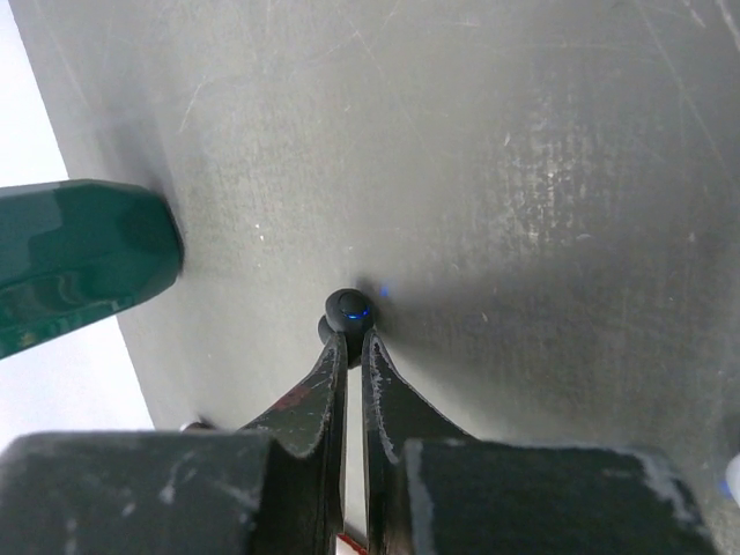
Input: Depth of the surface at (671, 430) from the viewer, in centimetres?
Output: about 9.3 cm
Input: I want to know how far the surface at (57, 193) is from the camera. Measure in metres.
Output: about 0.226 m
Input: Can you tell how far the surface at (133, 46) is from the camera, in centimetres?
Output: about 22.5 cm
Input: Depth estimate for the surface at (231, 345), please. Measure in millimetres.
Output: about 258 mm
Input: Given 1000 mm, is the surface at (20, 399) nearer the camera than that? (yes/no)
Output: yes
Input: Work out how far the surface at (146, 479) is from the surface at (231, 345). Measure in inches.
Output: about 9.3 in
